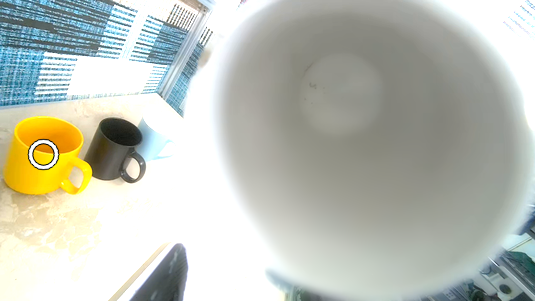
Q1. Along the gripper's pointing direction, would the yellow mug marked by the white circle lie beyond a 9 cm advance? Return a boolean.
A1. True

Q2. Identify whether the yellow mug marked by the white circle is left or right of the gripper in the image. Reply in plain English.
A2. Compared with the jaws, the yellow mug marked by the white circle is off to the left.

